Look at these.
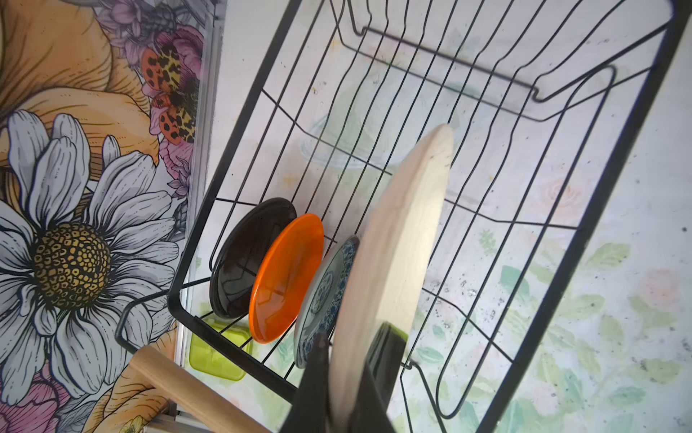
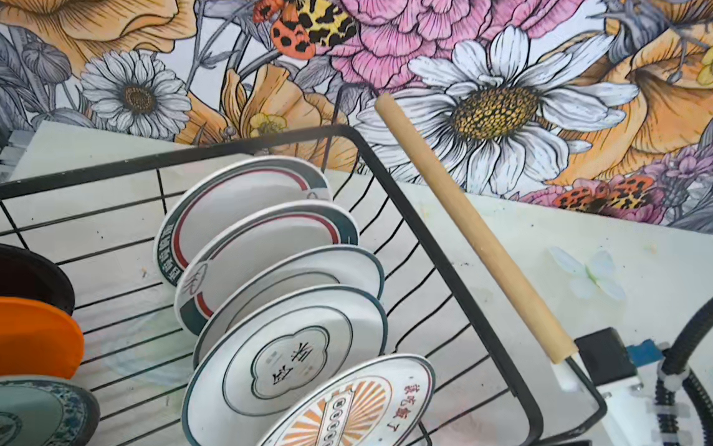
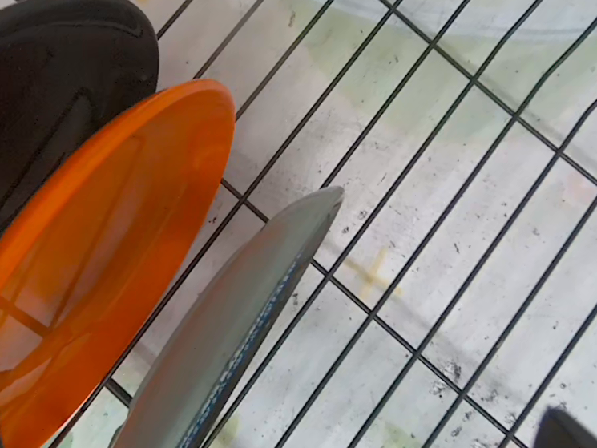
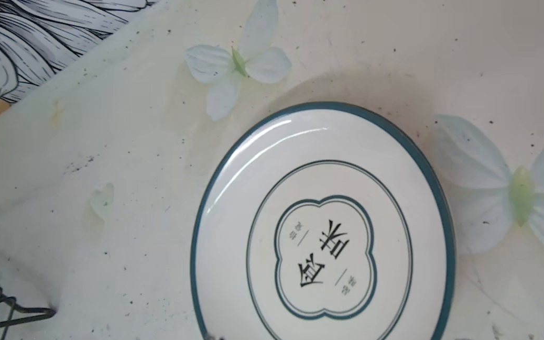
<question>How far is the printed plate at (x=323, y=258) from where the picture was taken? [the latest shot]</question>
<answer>Roughly 0.227 m</answer>
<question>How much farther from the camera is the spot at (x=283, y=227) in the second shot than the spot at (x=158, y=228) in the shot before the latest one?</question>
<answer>0.090 m</answer>
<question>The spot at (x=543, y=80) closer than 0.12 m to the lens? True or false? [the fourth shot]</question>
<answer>False</answer>
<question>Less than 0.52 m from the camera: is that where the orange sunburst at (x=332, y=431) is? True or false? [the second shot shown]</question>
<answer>True</answer>
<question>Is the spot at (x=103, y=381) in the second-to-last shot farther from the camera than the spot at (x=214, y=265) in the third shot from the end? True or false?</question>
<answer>False</answer>
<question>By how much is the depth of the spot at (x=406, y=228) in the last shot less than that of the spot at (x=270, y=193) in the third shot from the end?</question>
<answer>0.165 m</answer>
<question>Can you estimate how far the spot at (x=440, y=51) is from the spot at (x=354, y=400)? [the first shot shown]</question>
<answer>Roughly 0.411 m</answer>
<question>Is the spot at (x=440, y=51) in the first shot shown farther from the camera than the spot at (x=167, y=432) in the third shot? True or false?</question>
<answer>True</answer>
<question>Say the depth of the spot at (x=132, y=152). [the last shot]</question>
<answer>Roughly 0.373 m</answer>
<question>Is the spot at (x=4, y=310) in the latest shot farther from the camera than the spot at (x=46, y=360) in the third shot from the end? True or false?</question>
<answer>True</answer>
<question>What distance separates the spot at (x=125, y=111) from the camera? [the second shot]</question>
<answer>Roughly 0.525 m</answer>
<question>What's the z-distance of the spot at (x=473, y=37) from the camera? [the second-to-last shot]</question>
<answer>Roughly 0.278 m</answer>
